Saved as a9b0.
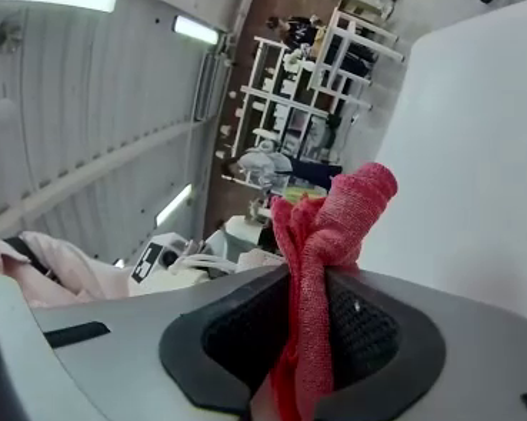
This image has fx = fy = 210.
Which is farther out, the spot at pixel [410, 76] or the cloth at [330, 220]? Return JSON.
{"estimate": "spot at pixel [410, 76]"}
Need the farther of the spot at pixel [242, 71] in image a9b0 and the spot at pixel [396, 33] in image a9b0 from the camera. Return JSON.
{"estimate": "spot at pixel [242, 71] in image a9b0"}
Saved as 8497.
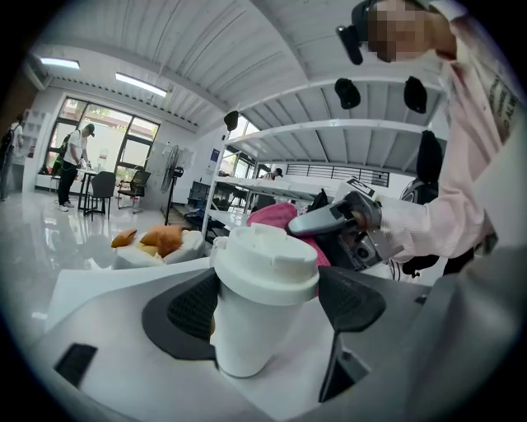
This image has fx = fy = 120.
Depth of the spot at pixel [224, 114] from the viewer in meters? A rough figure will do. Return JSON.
{"estimate_m": 2.5}
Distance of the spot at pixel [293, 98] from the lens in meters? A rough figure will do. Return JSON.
{"estimate_m": 0.9}
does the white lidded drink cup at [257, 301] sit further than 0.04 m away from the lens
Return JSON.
{"estimate": true}
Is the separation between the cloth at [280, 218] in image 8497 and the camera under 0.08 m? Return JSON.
{"estimate": false}
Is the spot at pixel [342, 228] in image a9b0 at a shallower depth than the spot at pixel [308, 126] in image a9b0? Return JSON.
{"estimate": true}
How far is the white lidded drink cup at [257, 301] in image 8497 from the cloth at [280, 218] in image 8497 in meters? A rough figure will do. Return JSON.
{"estimate_m": 0.1}
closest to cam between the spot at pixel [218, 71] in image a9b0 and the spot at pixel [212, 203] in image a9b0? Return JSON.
{"estimate": "spot at pixel [218, 71] in image a9b0"}
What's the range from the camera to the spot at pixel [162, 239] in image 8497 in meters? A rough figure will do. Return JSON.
{"estimate_m": 0.8}
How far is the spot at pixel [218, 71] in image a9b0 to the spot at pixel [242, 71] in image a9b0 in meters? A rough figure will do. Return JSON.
{"estimate_m": 0.5}
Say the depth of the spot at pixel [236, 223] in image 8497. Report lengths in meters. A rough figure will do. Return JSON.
{"estimate_m": 1.0}
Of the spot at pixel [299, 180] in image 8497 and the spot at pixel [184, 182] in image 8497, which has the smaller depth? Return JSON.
{"estimate": "spot at pixel [184, 182] in image 8497"}
